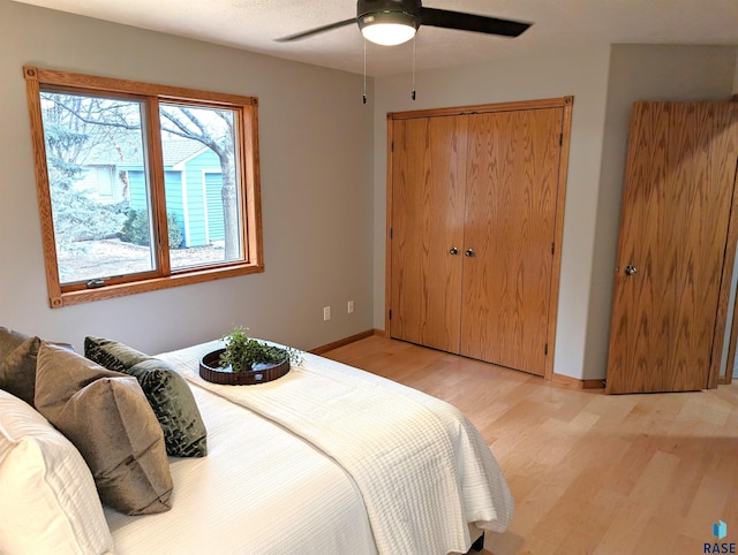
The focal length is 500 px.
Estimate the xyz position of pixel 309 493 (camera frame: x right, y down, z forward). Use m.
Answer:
(-0.17, 0.62, 1.44)

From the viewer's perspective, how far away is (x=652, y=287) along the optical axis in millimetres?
3432

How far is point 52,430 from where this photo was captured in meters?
1.26

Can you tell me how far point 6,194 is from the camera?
254cm

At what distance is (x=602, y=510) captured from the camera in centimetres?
231

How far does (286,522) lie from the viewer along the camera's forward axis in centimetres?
135

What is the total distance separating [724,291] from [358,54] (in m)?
3.05

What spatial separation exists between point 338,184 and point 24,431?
131 inches

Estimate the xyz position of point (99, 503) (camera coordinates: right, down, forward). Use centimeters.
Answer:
(-65, 55, 121)

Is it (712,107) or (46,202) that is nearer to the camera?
(46,202)

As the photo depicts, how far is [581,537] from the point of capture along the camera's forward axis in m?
2.14

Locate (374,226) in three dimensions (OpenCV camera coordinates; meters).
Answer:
(0.05, -0.48, 4.69)

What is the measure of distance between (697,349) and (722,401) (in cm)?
37

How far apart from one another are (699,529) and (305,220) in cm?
311

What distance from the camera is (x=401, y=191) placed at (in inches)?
175

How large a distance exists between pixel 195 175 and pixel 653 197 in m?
3.07

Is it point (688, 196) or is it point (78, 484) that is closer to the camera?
point (78, 484)

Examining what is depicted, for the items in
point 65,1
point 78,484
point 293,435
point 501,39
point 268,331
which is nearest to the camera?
point 78,484

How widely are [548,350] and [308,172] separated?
2.31 metres

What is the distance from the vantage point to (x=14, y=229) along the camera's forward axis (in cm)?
258

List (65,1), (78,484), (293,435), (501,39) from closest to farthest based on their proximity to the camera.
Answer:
(78,484) < (293,435) < (65,1) < (501,39)

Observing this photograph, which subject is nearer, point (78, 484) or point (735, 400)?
point (78, 484)

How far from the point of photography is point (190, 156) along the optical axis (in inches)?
132
